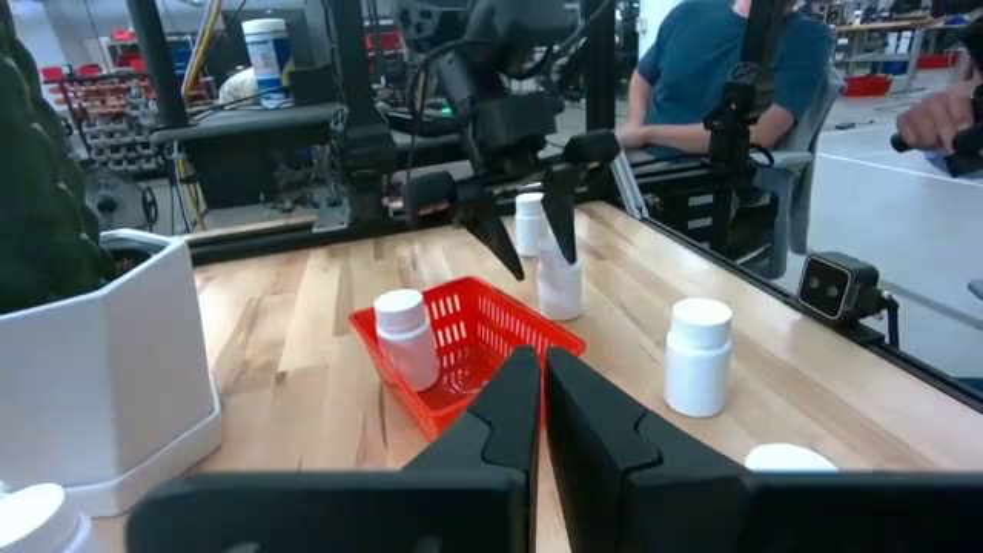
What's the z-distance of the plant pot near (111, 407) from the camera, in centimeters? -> Roughly 27.9 cm.
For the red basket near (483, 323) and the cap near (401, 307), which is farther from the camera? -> The red basket.
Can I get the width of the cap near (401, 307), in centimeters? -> Roughly 3.5 cm.
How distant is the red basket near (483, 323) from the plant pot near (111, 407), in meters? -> Roughly 0.251 m.
